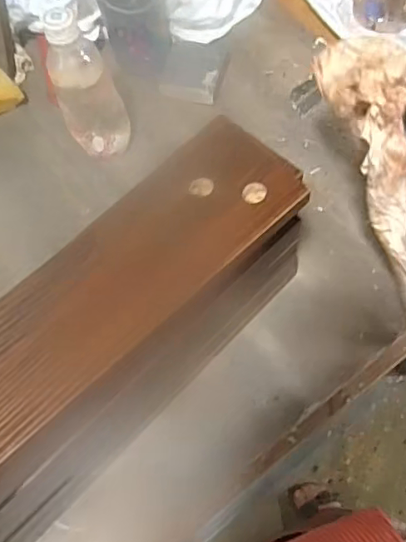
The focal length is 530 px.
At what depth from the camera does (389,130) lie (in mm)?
393

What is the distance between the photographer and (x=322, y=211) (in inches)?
23.20

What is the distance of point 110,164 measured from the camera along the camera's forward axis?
647 mm

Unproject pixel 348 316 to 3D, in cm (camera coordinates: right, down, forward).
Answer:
(15.4, 4.8, 53.3)

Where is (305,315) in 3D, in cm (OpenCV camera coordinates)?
(11.1, 4.8, 54.1)

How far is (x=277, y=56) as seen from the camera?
70.2 centimetres

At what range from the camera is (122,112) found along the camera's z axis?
611 millimetres

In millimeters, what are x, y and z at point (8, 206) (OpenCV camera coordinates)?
(-213, -72, 633)

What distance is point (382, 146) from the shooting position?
400mm

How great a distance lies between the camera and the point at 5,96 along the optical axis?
67.5cm

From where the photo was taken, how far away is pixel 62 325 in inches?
13.39

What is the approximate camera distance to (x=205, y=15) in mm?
691
